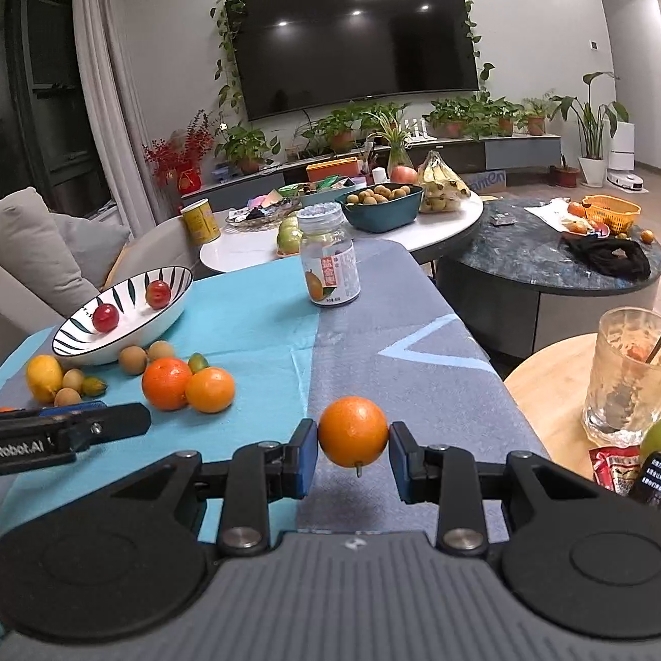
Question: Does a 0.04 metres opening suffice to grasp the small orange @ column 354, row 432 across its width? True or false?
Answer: True

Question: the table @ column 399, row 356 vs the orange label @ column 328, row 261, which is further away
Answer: I'd go with the orange label.

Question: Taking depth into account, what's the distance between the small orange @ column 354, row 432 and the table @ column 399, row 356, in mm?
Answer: The distance is about 135 millimetres.

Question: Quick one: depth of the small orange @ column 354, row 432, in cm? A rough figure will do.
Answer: The small orange @ column 354, row 432 sits about 14 centimetres away.

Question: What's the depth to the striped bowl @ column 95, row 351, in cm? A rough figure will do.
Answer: Close to 28 centimetres.

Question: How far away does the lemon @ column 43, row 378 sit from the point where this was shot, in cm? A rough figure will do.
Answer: 27 centimetres or so.

